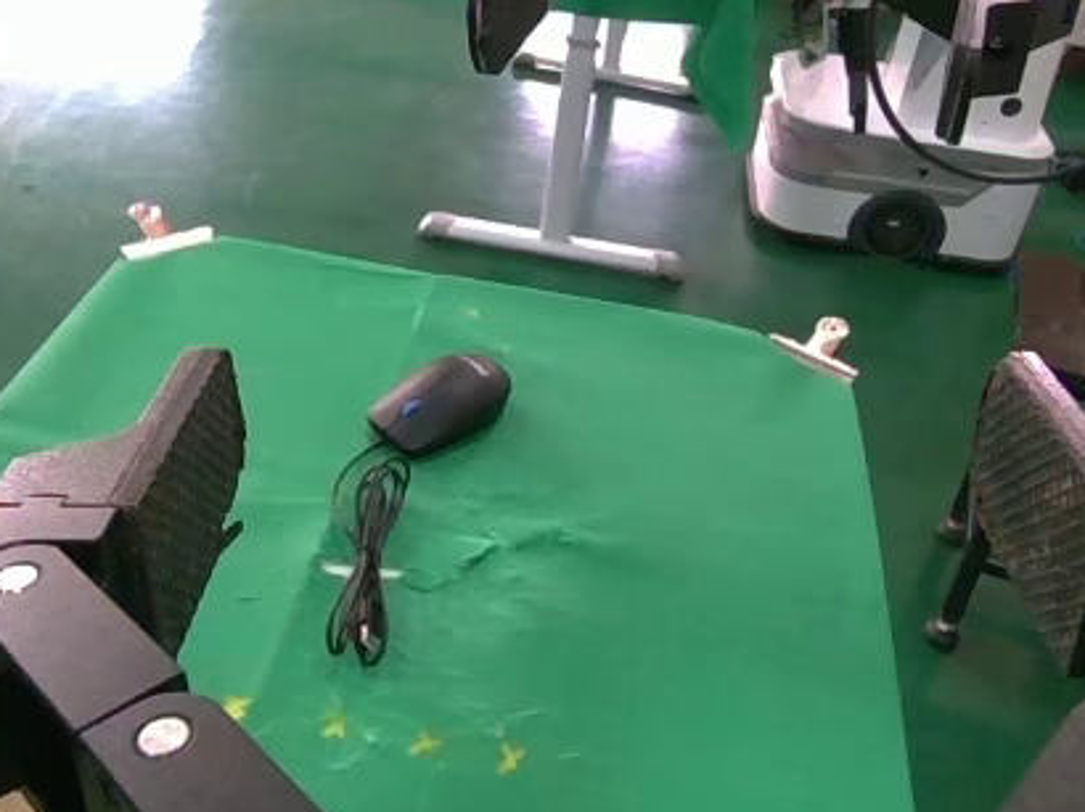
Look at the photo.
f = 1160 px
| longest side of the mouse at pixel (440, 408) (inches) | 4 |
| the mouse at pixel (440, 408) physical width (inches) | 2 |
